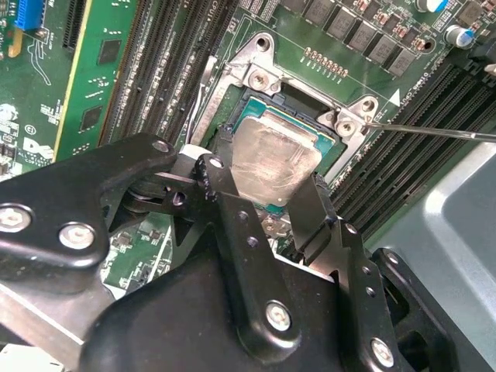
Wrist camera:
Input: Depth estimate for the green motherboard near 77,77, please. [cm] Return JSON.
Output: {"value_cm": 10.4}
